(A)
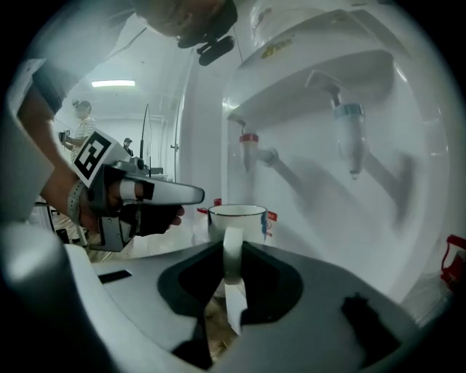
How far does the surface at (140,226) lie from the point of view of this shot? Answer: 0.128 metres
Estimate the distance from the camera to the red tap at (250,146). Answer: 0.128 metres
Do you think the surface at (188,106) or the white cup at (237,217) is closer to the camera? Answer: the white cup at (237,217)
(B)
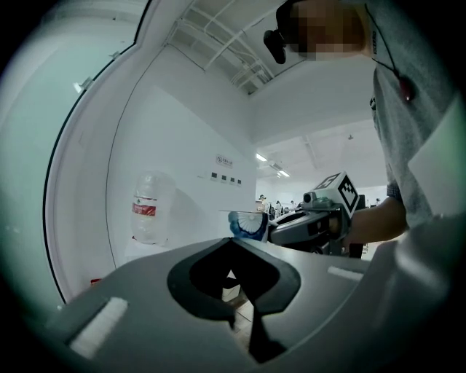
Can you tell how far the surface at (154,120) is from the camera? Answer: 0.760 metres
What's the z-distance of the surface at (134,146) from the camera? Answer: 0.641 metres
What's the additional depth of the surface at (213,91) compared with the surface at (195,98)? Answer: 0.216 metres
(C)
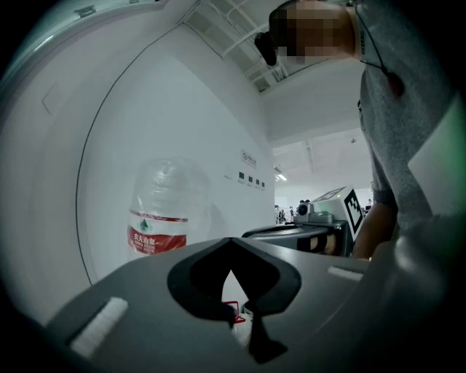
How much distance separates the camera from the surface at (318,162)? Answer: 4.044 metres
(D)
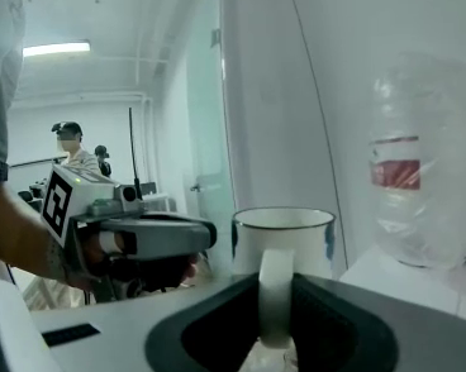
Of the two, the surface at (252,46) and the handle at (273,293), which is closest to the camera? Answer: the handle at (273,293)
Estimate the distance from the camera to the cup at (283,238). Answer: 0.106 metres
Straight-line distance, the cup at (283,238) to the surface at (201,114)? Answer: 1.139 metres
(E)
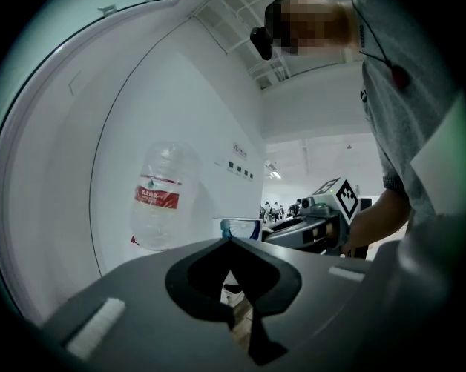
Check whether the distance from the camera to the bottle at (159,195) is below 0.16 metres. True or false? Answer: false
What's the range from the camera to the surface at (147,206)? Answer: 0.332 metres
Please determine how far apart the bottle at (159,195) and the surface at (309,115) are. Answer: 1.941 metres
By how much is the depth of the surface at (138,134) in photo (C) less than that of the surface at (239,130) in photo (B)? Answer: 1.263 metres
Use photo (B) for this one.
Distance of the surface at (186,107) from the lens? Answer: 1.015 metres
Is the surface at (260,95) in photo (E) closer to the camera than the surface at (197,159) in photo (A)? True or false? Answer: false
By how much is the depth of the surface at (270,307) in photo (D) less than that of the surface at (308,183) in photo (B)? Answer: 5.101 metres
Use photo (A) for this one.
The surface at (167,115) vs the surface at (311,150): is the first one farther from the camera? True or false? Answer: true
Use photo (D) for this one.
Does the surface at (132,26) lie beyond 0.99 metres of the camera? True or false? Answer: true
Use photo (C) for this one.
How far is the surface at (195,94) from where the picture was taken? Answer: 0.627 metres
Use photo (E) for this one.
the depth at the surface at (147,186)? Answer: 0.340 metres
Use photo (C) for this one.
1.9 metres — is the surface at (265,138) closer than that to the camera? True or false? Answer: true
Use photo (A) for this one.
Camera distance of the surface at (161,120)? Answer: 3.250 metres
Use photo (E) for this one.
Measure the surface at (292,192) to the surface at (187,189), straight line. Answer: 6.677 metres
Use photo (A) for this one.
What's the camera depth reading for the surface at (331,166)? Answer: 0.093 metres
